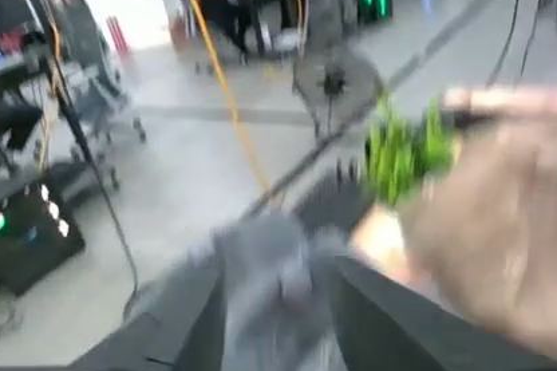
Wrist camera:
- Is the grey hat at (267, 281) at a distance of less than 7.7 centimetres from the tips of the gripper fingers?
- No
